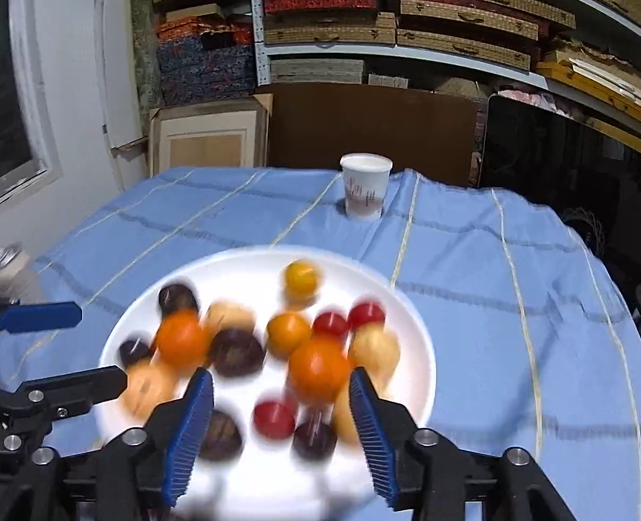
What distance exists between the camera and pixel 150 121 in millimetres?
1381

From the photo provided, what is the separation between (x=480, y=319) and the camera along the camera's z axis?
0.31 meters

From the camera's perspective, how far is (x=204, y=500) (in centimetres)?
13.7

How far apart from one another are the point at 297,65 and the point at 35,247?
1353 mm

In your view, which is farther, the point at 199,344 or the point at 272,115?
the point at 272,115

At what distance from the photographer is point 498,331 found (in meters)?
0.29

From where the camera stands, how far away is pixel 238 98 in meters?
1.26

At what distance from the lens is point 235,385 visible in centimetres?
22.9

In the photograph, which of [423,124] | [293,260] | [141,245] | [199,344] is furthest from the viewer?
[423,124]

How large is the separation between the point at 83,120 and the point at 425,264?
1490 mm

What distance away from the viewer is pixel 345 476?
0.16m

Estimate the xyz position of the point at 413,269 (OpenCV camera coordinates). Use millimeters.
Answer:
(110, 9, 376)

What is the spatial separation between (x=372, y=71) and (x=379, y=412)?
1379 mm

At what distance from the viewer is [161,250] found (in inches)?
15.95

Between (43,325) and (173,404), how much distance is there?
13.7 centimetres

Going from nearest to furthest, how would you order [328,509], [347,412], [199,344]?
1. [328,509]
2. [347,412]
3. [199,344]

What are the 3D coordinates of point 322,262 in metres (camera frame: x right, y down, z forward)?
(0.002, 0.002, 0.322)

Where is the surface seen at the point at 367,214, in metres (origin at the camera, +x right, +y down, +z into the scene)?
(0.069, -0.067, 0.469)

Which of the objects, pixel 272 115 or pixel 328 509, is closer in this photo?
pixel 328 509

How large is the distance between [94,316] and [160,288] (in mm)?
104

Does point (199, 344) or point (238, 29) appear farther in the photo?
point (238, 29)

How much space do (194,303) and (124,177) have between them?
149.3 cm

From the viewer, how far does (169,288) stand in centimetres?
26.7
